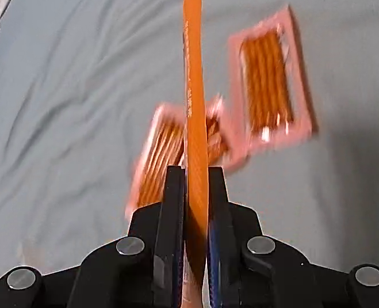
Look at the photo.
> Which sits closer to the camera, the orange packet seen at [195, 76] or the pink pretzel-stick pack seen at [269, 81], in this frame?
The orange packet.
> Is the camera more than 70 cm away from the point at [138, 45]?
No.
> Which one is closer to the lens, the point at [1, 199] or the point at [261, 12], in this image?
The point at [261, 12].
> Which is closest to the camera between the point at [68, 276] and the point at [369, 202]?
The point at [68, 276].
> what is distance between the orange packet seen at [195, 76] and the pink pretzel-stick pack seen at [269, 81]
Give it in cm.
11.1 cm.
